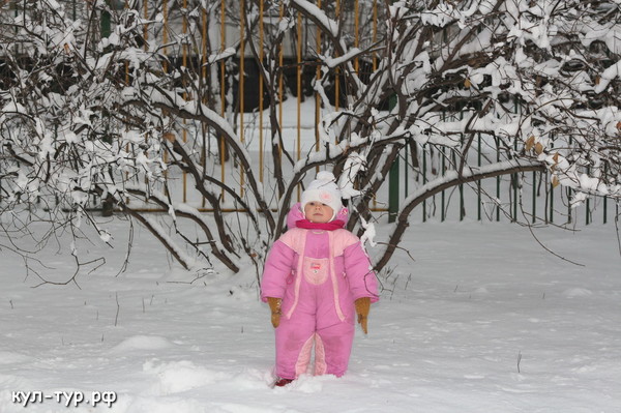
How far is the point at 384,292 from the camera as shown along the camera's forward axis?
608cm

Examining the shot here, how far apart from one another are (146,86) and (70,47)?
918 millimetres

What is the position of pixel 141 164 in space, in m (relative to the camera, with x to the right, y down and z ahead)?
(-0.87, -0.22, 5.12)

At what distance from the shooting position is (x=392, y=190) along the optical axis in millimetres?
8859

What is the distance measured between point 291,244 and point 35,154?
1977 mm

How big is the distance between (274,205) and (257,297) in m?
3.45

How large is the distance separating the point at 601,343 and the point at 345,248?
1.55m

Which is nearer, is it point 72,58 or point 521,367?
point 521,367

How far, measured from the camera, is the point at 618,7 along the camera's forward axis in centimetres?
496

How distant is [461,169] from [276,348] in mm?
1663

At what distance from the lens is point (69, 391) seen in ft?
12.8

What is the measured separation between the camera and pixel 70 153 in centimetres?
559

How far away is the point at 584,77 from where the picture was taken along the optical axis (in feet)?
17.3

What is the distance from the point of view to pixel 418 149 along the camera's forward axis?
11.4 metres

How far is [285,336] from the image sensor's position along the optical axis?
414cm

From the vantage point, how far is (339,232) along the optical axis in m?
4.19

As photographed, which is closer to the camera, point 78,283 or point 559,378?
point 559,378

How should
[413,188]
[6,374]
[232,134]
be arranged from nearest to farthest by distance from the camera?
[6,374]
[232,134]
[413,188]

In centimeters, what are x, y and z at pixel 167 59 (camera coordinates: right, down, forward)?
(-85, -87, 590)

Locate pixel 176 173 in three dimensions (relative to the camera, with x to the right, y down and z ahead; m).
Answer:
(-1.44, -0.35, 10.72)

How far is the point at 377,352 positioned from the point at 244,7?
2159 mm

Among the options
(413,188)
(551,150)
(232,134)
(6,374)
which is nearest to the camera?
(6,374)

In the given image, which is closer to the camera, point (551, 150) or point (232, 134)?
point (551, 150)
